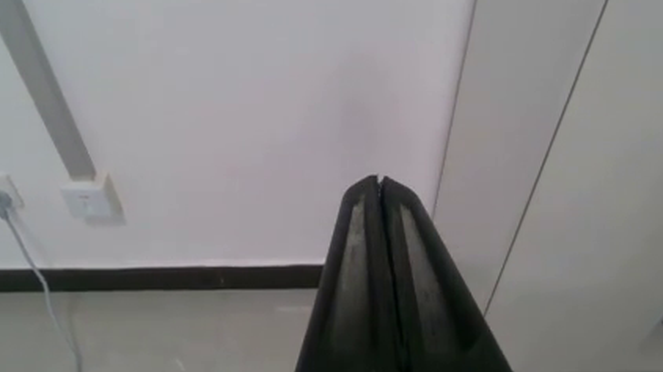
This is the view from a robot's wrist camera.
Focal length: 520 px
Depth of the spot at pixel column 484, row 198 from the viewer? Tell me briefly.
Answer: About 54.1 cm from the camera.
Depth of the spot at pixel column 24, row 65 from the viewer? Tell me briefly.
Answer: About 58.4 cm from the camera.
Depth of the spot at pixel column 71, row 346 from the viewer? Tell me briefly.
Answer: About 80.2 cm from the camera.
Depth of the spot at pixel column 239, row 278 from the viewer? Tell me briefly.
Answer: About 85.1 cm from the camera.
